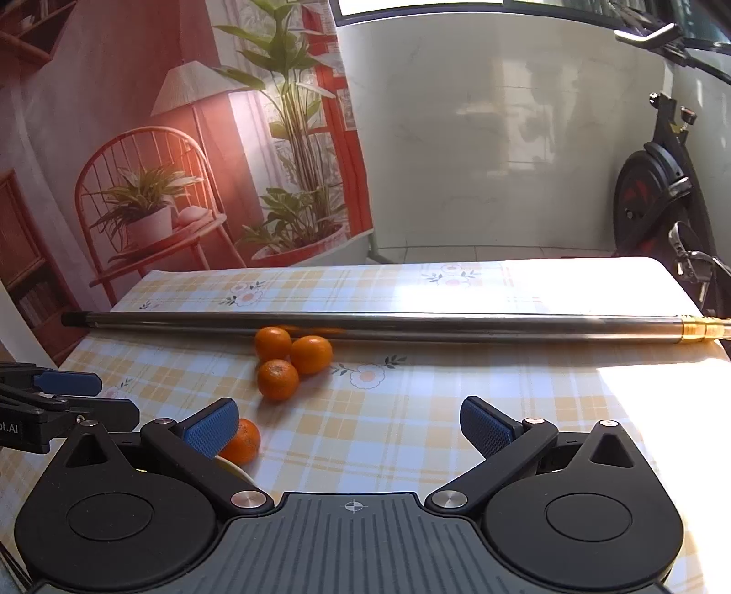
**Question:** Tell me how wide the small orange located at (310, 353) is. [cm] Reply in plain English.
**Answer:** In reality, the small orange located at (310, 353) is 3.9 cm wide.

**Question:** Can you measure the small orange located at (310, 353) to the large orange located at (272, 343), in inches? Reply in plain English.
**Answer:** Between the small orange located at (310, 353) and the large orange located at (272, 343), the distance is 1.7 in.

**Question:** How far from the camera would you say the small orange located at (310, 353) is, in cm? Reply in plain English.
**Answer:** The camera is separated from the small orange located at (310, 353) by 30.8 cm.

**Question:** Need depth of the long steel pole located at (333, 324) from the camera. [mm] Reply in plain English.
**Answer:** In this image, the depth of the long steel pole located at (333, 324) is roughly 337 mm.

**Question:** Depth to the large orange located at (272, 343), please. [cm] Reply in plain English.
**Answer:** The large orange located at (272, 343) sits 32.6 cm from the camera.

